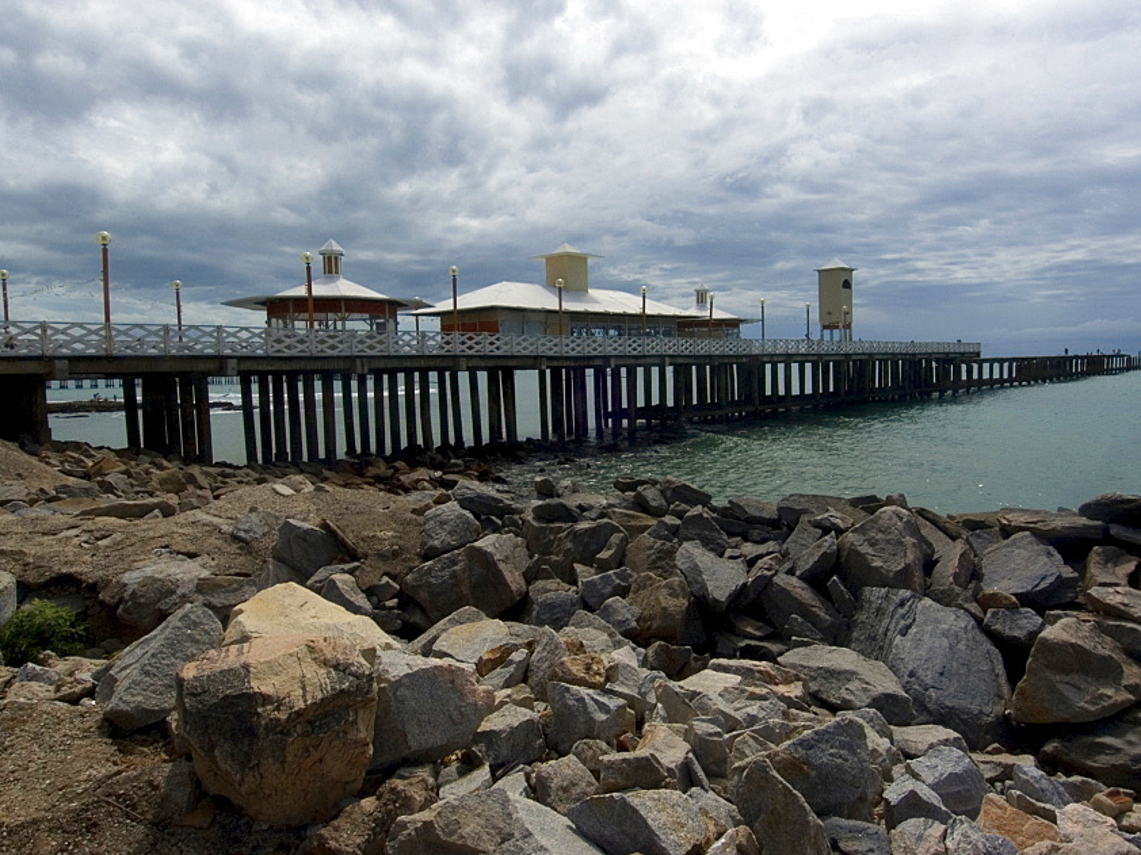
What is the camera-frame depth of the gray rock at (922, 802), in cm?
427.7
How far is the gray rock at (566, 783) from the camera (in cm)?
404.1
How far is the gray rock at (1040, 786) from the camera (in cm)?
508.2
